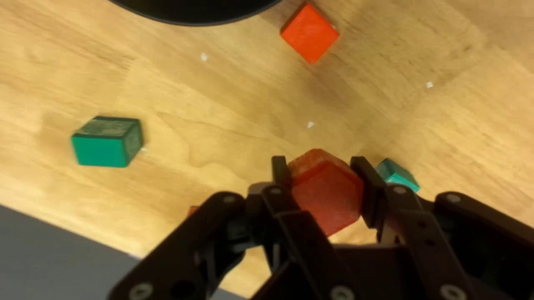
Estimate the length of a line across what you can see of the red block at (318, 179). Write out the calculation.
Real span ≈ 4.6 cm
Opposite edges: (298, 157), (355, 221)
Apparent span = √((355 − 298)² + (221 − 157)²) = 86 px
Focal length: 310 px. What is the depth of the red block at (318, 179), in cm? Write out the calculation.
Distance from the camera = focal length × real span ÷ apparent span = 310 × 4.6 ÷ 86 = 16.6 cm
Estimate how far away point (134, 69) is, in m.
0.246
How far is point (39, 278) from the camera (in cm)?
41.1
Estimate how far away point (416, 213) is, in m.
0.103
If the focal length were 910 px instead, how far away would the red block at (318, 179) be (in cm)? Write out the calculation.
Distance from the camera = focal length × real span ÷ apparent span = 910 × 4.6 ÷ 86 = 48.7 cm
